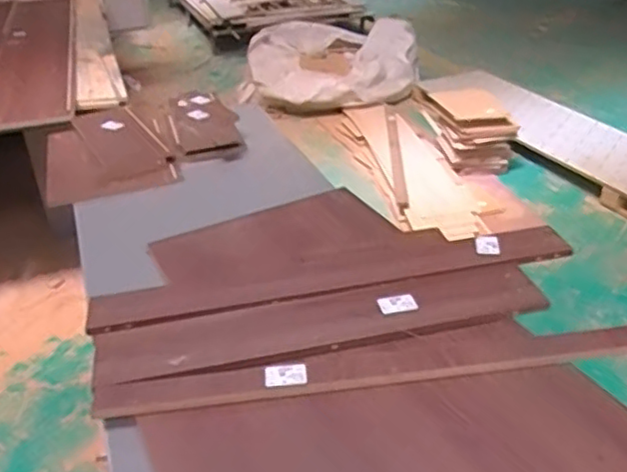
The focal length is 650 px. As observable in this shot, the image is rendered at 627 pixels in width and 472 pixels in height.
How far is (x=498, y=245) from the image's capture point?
1.211m

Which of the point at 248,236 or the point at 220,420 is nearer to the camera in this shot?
the point at 220,420

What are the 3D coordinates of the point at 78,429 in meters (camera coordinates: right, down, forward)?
(-0.749, 0.615, 2.064)

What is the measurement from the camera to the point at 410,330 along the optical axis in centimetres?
102.9

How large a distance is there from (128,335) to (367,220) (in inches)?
21.06

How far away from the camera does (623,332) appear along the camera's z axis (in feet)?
3.266

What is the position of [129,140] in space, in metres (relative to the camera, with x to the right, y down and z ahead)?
(-0.505, -0.261, 1.776)

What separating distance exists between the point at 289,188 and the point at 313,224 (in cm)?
34.8

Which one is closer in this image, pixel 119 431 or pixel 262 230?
pixel 119 431

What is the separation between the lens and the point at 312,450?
901mm

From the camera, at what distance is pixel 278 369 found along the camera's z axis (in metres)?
0.970

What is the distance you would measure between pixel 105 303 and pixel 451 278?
23.78 inches

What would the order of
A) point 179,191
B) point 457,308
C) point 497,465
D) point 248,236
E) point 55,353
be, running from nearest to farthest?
point 497,465 < point 457,308 < point 248,236 < point 179,191 < point 55,353

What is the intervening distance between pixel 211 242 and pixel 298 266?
19.8 centimetres

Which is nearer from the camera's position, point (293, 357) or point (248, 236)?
point (293, 357)

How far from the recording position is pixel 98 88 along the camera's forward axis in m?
2.633

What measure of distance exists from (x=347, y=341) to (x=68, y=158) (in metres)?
1.023

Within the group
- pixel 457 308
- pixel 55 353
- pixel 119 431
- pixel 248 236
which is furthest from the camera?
pixel 55 353

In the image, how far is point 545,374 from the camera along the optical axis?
95.5 cm

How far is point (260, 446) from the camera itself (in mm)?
916

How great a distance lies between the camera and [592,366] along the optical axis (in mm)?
2115

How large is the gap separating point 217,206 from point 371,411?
86.4 centimetres

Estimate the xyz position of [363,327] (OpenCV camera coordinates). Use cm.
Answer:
(8.1, 14.7, 104.1)
